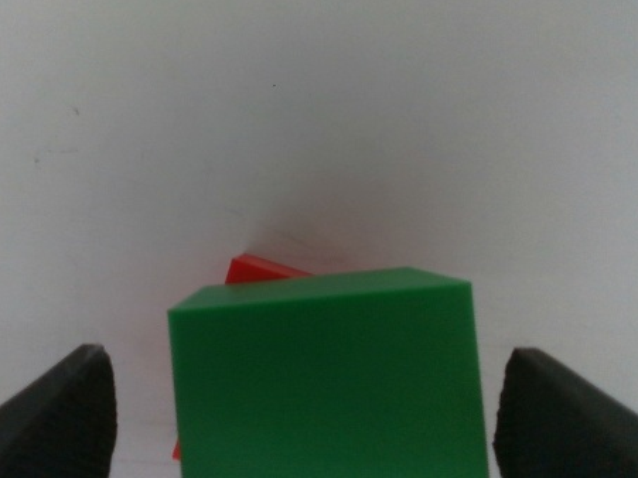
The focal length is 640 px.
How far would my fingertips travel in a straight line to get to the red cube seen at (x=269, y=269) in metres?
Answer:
Close to 0.082 metres.
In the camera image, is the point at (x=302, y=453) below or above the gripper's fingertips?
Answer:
In the camera image, the point at (x=302, y=453) is below the gripper's fingertips.
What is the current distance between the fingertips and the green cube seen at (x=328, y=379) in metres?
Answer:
The gap is 0.010 metres.
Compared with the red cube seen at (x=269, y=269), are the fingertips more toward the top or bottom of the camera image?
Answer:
The fingertips are closer to the bottom edge than the red cube seen at (x=269, y=269).
